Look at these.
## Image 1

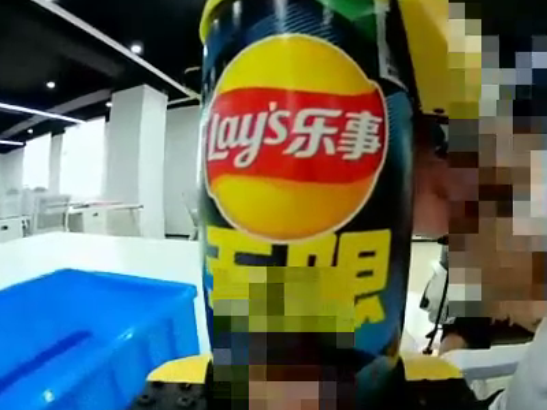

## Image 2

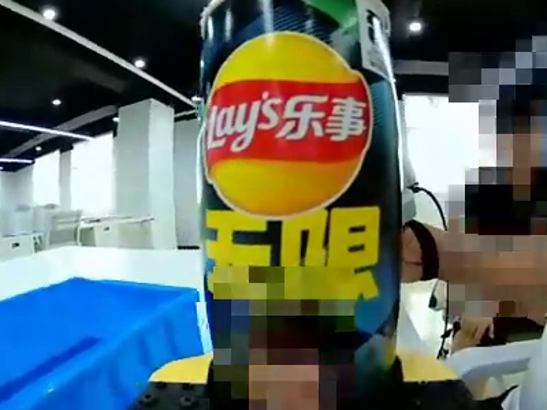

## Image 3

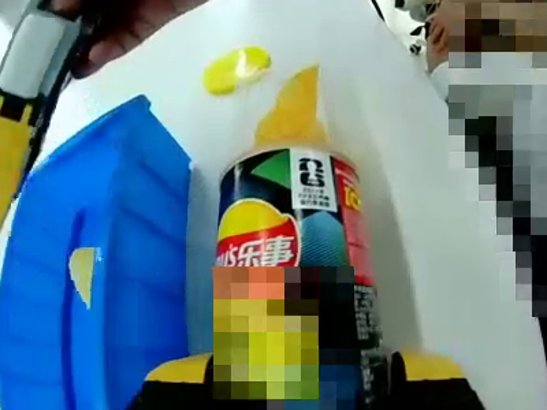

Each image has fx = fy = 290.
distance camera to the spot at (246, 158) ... 0.113m
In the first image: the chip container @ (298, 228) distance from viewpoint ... 0.055m
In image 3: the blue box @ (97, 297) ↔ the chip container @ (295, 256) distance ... 0.084m
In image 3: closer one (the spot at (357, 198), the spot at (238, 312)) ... the spot at (238, 312)
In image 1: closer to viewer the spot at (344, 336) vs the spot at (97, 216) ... the spot at (344, 336)
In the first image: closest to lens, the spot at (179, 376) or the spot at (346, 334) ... the spot at (346, 334)
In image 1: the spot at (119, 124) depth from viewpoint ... 3.903m
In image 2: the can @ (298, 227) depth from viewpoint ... 0.069m
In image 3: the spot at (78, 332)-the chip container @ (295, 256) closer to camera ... the chip container @ (295, 256)
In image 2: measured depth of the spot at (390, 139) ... 0.072m
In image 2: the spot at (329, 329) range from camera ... 0.069m
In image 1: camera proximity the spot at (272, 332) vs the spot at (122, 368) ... the spot at (272, 332)
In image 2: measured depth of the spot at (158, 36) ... 2.768m
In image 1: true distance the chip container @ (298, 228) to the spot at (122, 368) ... 0.133m
